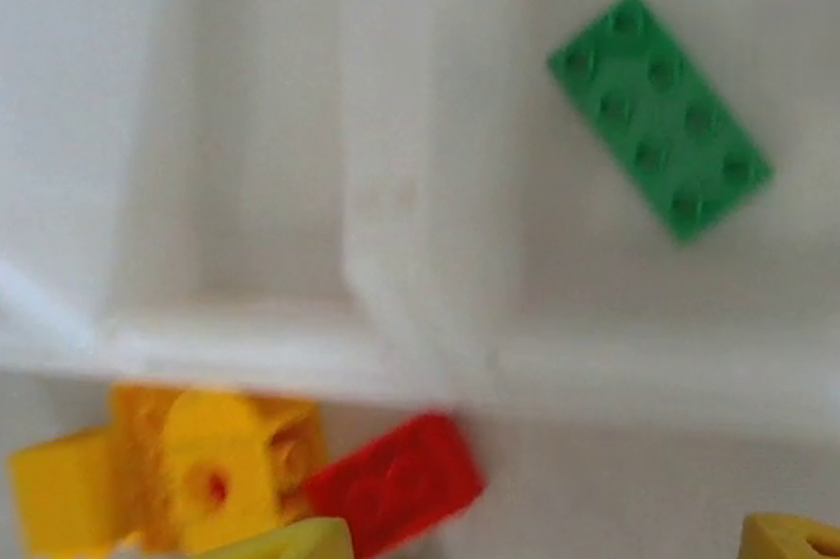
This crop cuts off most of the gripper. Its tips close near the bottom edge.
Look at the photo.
- Please find the distance between the floor there at (672, 530) and the gripper's fingertips.
- Around 144 mm to the floor there at (672, 530).
